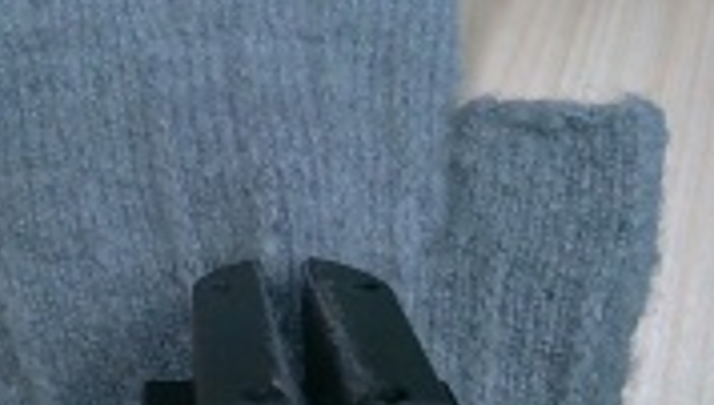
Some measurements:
Question: Measure how much further back pixel 707,198 is relative to pixel 274,366. (in m) Tell me briefly.
Answer: About 0.116 m further away.

Question: Measure how much further back pixel 515,82 is relative to pixel 10,194. (in m) Tell me briefly.
Answer: About 0.081 m further away.

Question: Give me the direct distance from pixel 254,42 to pixel 274,366. (in m) Answer in a sentence.
Answer: The distance is about 0.062 m.

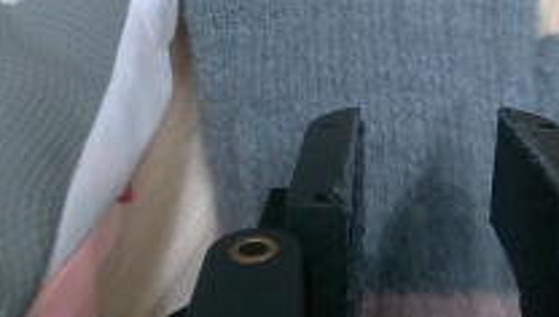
Question: Measure how much further back pixel 372,84 is relative to pixel 49,286. (in m) Tell me briefly.
Answer: About 0.028 m further away.

Question: Measure how much further back pixel 549,79 is relative to pixel 525,227. (in m) Tell me briefly.
Answer: About 0.045 m further away.

Question: Give me the direct distance from pixel 549,79 to pixel 49,286. (in m) Answer in a sentence.
Answer: The distance is about 0.109 m.

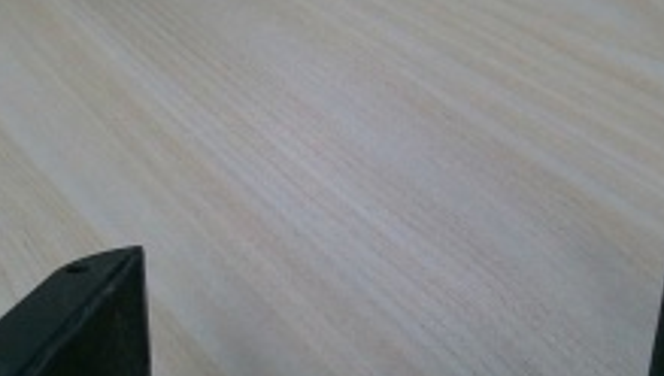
Question: Measure how much further back pixel 468,28 is relative to pixel 583,213. (in m) Tell me briefly.
Answer: About 0.032 m further away.

Question: Give me the direct distance from pixel 583,213 to pixel 468,28. (in m) Answer in a sentence.
Answer: The distance is about 0.059 m.

